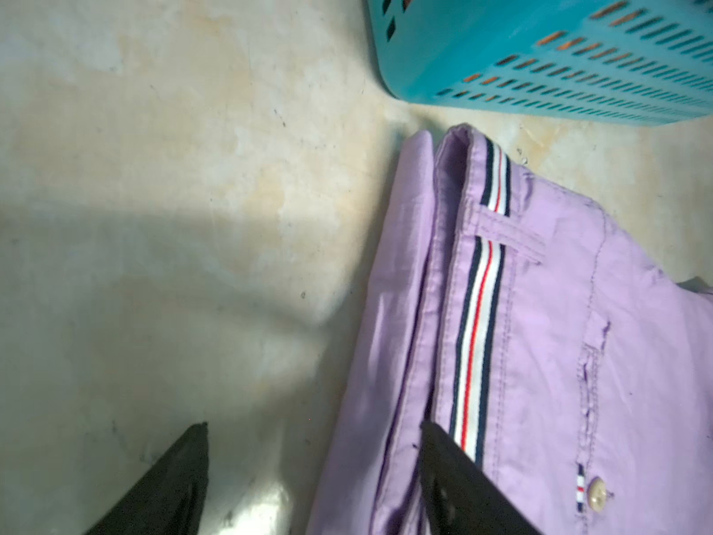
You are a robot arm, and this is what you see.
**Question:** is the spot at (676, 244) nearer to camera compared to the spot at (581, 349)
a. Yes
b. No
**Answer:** b

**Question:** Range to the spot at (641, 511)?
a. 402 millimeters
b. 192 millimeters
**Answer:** b

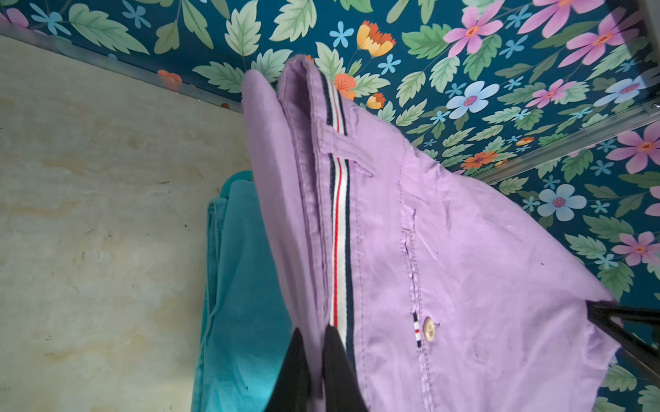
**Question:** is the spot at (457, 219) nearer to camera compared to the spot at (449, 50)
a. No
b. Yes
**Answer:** b

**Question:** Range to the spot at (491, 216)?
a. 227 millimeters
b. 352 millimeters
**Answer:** a

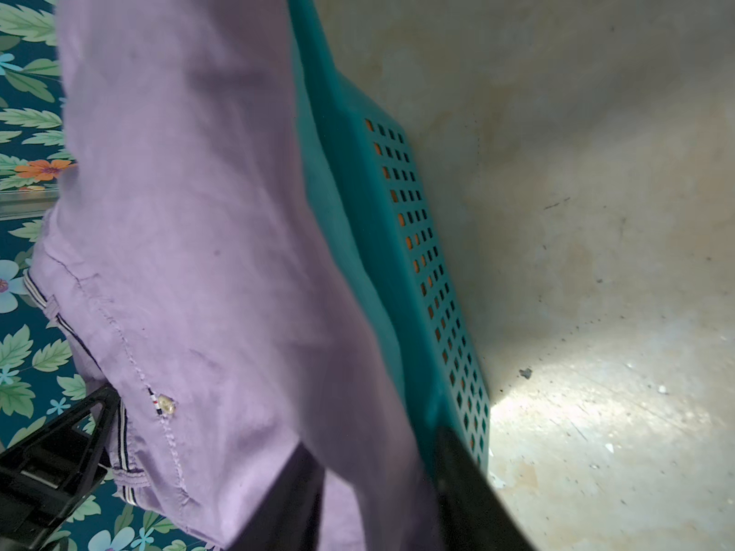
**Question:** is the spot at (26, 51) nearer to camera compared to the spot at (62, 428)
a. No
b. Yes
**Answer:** a

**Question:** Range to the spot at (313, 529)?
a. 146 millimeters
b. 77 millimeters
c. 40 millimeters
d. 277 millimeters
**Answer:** b

